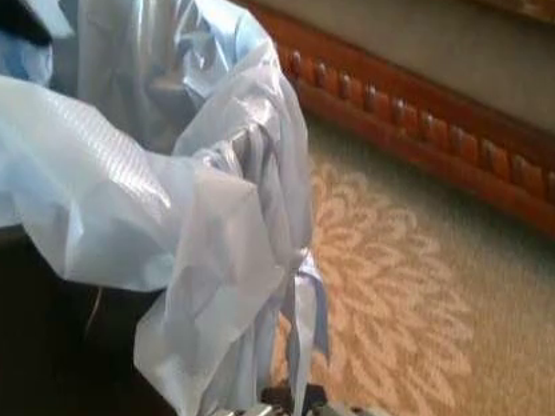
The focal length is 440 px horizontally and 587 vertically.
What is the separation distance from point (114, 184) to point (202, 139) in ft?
0.198

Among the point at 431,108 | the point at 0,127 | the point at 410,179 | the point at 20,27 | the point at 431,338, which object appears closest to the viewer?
the point at 0,127

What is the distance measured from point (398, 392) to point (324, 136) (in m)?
0.435

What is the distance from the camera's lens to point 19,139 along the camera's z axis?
3.84 inches

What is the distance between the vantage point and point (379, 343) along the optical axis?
1.580ft

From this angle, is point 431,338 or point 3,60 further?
point 431,338

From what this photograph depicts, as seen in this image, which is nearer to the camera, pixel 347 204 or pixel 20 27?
pixel 20 27

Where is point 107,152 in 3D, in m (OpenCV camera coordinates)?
(-0.042, -0.010, 0.106)

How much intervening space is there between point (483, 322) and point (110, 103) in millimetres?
479

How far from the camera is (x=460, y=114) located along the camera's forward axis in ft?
1.847

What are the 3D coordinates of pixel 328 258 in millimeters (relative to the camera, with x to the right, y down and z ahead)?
(67, 50, 568)

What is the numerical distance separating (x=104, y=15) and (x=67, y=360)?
0.182 metres

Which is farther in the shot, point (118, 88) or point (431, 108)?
point (431, 108)

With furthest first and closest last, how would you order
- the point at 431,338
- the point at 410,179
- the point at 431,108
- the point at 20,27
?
the point at 410,179, the point at 431,108, the point at 431,338, the point at 20,27

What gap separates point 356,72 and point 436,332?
283 mm

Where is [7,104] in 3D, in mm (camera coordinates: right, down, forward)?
(-62, -18, 98)

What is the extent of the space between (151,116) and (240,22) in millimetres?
61

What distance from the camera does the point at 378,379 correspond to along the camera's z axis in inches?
17.52

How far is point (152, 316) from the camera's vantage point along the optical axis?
0.389 feet

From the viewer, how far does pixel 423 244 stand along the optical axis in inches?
24.87

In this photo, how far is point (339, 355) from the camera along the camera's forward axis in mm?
458

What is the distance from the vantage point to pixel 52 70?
0.252 m

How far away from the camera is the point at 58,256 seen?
0.328 feet
